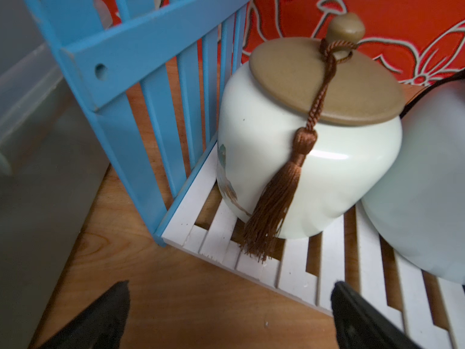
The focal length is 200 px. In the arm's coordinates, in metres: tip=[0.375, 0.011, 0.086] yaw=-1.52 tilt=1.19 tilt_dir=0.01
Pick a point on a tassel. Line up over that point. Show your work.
Tassel: at (264, 225)
Spot straight below the gripper: (218, 317)
Error right in the image ≈ 0.024 m
Error up in the image ≈ 0.039 m
Image right, in the arm's axes = (cos(yaw), sin(yaw)) = (cos(-1.52), sin(-1.52)) = (0.051, -0.999)
Image up, in the arm's axes = (-sin(yaw), cos(yaw)) = (0.999, 0.051)
Move = error right × image right + error up × image up = 0.024 × (0.051, -0.999) + 0.039 × (0.999, 0.051) = (0.040, -0.022) m
New position = tip + move = (0.375, 0.011) + (0.040, -0.022) = (0.415, -0.011) m
Length of the move = √(0.040² + (-0.022)²) = 0.046 m
Lined up before moving (within 0.02 m)? 0.046 ≥ 0.02, so no
